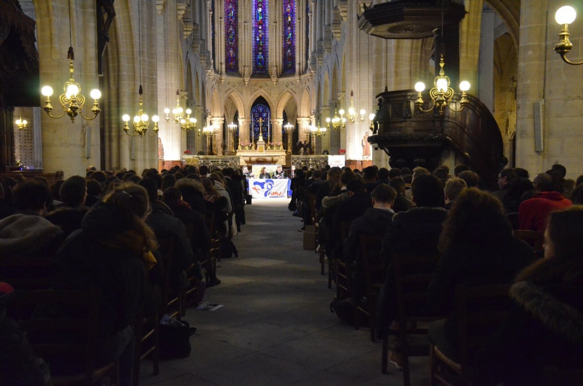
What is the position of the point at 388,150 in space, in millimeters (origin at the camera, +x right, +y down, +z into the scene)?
(2461, -1086, 14211)

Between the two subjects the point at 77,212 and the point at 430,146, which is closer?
the point at 77,212

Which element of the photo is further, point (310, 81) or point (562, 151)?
point (310, 81)

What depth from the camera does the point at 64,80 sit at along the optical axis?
12.1 meters

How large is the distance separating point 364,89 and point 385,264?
2203cm

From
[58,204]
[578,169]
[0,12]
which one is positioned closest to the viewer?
[58,204]

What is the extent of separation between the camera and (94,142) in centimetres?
1330

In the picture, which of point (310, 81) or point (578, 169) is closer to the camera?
point (578, 169)

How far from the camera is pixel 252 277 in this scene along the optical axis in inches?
326

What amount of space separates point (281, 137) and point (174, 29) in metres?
26.3

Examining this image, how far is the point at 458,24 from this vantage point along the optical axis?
1443 centimetres

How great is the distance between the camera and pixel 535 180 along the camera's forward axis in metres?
5.83

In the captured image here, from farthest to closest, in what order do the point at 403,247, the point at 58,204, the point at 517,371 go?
the point at 58,204
the point at 403,247
the point at 517,371

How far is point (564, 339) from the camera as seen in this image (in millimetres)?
2135

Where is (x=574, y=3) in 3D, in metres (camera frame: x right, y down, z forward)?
(4.66, -3.11, 9.20)

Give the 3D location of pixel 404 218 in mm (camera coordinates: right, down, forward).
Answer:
(844, 192, 4180)

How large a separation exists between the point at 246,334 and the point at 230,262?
419 centimetres

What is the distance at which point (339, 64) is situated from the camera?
32.4m

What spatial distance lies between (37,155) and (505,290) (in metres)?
24.9

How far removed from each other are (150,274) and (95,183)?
2505mm

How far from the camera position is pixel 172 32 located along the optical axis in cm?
2695

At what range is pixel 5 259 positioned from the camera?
331cm

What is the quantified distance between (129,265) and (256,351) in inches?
82.6
